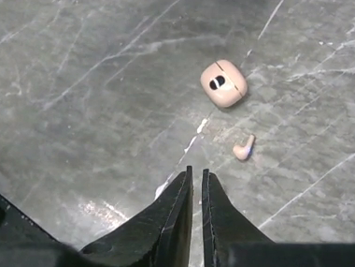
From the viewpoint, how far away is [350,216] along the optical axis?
364 millimetres

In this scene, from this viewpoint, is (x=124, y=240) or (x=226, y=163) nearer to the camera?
(x=124, y=240)

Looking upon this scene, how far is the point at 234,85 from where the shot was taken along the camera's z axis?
0.41m

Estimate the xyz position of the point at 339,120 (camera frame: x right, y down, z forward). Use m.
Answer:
(0.179, -0.014, 0.391)

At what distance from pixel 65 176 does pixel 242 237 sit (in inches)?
16.16

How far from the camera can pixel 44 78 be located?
509 mm

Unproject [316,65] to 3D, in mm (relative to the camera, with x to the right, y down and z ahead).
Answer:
(161, -78, 413)

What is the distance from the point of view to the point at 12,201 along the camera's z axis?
47.4 cm

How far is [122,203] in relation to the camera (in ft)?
1.43

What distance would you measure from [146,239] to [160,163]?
1.145ft

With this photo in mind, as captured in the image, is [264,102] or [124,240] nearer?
[124,240]

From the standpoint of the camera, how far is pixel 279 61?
0.43 metres

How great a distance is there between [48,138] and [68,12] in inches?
7.14

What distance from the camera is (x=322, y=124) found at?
1.296ft

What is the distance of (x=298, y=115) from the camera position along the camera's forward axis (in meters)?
0.41

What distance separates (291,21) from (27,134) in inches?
14.33

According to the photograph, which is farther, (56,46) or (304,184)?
(56,46)
